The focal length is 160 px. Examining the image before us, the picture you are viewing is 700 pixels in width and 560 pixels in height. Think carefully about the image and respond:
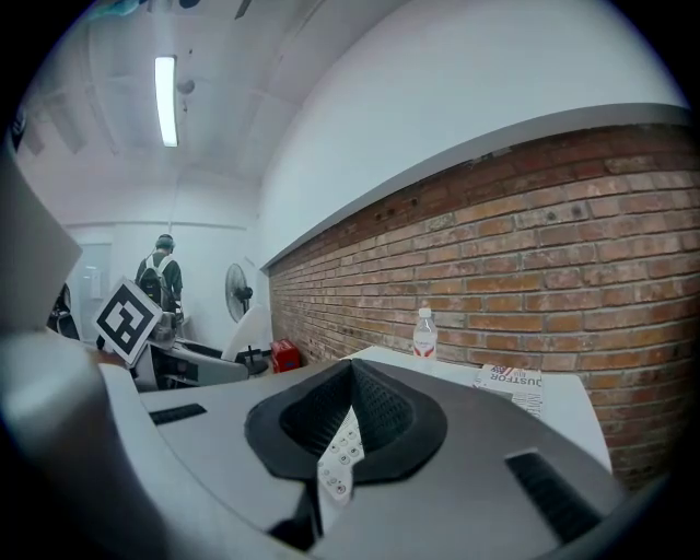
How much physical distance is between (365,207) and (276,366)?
5.156ft

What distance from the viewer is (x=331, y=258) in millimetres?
1091

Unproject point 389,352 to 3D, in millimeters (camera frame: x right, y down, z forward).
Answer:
(170, 326, 689)

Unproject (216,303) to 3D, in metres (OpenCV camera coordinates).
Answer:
(-2.063, 0.370, 2.097)

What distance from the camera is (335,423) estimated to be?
8.4 cm

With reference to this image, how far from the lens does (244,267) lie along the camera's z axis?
241.2 cm

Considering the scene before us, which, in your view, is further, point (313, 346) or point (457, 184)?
point (313, 346)

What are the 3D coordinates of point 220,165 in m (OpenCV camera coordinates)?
(-2.236, -1.940, 2.046)

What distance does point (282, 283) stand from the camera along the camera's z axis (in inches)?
76.94

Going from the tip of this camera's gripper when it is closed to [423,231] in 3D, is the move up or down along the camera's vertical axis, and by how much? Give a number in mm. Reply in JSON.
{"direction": "up", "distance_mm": 240}

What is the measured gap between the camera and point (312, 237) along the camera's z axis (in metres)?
1.312

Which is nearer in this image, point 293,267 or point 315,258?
point 315,258

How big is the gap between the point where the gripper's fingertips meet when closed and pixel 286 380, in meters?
0.040

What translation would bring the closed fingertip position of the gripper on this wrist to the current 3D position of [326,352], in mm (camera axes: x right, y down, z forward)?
(-179, 493, 1056)

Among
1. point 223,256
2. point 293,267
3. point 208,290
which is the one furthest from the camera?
point 223,256

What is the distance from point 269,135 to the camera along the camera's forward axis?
172.5 cm

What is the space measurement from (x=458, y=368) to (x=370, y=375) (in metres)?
0.578

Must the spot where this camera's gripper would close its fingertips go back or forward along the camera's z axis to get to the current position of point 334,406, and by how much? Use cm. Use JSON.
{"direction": "back", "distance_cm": 2.1}

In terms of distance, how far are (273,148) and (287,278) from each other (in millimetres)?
2033

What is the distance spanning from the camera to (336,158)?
0.791 metres

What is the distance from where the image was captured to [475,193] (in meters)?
0.441

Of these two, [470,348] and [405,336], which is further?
[405,336]

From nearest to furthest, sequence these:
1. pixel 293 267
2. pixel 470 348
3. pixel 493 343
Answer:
1. pixel 493 343
2. pixel 470 348
3. pixel 293 267

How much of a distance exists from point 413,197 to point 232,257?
2754 mm

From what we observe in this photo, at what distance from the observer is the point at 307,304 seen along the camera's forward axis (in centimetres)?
138.3

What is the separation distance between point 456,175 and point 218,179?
352.5 centimetres

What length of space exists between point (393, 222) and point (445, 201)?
244mm
